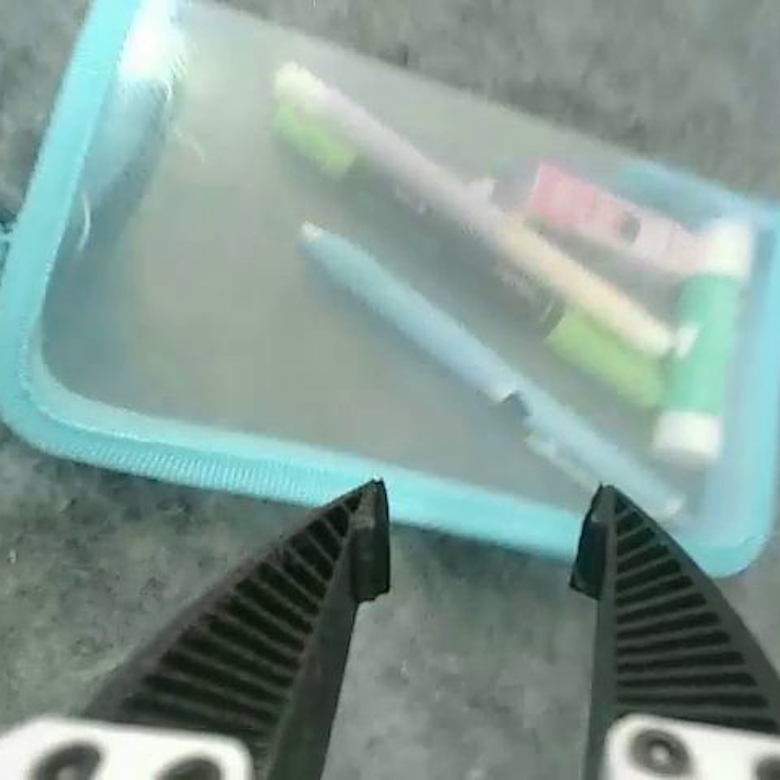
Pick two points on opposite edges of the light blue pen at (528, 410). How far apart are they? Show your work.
Actual span ≈ 13.9 cm
Opposite edges: (302, 237), (667, 517)
Span in the image = √((667 − 302)² + (517 − 237)²) = 460 px
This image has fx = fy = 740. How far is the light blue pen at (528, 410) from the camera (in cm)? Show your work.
Distance = focal length × actual span ÷ span in the image = 740 × 13.9 ÷ 460 = 22.4 cm
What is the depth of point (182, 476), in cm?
18.6
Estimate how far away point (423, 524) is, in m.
0.200
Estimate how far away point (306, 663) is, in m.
0.090
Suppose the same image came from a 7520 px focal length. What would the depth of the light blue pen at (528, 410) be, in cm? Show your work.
Distance = focal length × actual span ÷ span in the image = 7520 × 13.9 ÷ 460 = 227.2 cm
